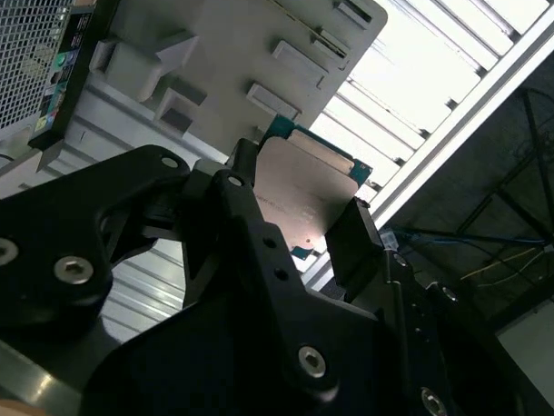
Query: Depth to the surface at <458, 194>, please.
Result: 1.341 metres
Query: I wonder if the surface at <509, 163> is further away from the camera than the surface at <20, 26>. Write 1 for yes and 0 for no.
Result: 1
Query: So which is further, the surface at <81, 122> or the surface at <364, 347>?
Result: the surface at <81, 122>
